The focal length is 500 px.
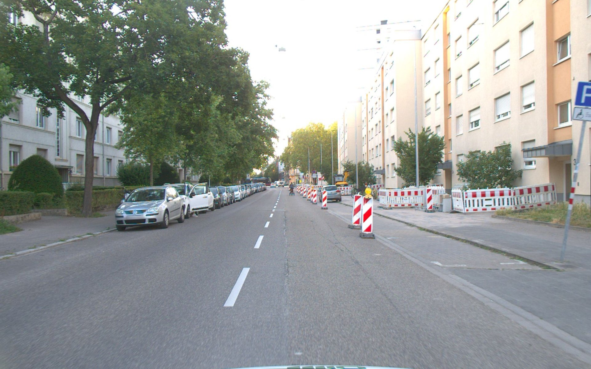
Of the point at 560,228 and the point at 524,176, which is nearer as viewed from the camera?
the point at 560,228

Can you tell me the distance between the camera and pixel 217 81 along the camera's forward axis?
21.1 metres

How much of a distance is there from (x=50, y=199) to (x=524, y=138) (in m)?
24.5

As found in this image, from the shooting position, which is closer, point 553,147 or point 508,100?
point 553,147

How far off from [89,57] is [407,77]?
36563 mm

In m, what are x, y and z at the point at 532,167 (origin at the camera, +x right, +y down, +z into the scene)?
(11.59, -0.65, 24.76)

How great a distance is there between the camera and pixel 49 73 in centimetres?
2062

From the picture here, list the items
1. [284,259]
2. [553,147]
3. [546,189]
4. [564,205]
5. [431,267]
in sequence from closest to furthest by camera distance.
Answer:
[431,267] → [284,259] → [564,205] → [553,147] → [546,189]

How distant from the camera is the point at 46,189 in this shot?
83.3 ft

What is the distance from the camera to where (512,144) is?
27182mm

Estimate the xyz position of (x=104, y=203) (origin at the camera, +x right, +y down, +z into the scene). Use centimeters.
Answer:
(-1153, 122, 2922)

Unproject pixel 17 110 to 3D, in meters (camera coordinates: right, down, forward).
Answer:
(-9.05, -2.16, 15.90)

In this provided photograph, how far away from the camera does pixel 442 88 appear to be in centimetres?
4196

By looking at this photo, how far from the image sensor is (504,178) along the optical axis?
28455 millimetres

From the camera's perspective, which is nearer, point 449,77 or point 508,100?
point 508,100

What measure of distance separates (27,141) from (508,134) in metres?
30.9

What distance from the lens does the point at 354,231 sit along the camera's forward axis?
17101 millimetres

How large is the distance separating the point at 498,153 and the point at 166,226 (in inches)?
704

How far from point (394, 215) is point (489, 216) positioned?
442 centimetres

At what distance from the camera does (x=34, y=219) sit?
67.1ft

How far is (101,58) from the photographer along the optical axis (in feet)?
58.4

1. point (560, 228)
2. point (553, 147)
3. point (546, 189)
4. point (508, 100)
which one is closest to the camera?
point (560, 228)

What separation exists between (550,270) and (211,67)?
15834 millimetres
